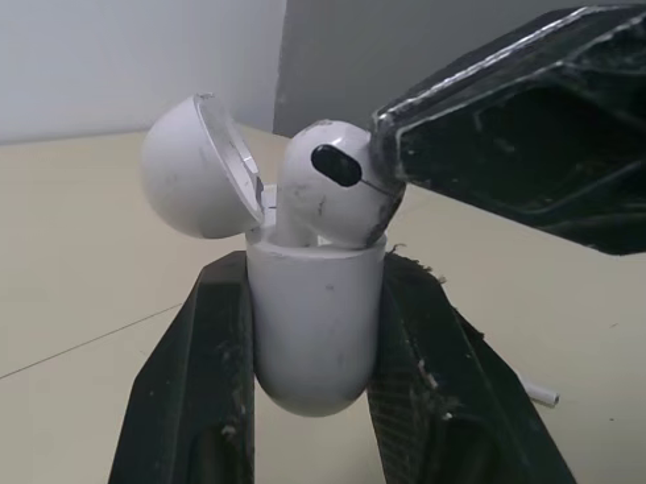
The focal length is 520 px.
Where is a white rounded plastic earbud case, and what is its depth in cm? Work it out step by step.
Pixel: (318, 290)
Opposite edges: (191, 96), (366, 383)
Size in pixels = sqrt((366 - 191)^2 + (383 - 96)^2) = 336 px
Physical size: about 4.9 cm
Depth = focal length * physical size / size in pixels = 520 * 4.9 / 336 = 7.6 cm
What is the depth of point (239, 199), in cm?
7.5
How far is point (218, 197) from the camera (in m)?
0.075
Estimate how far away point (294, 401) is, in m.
0.076
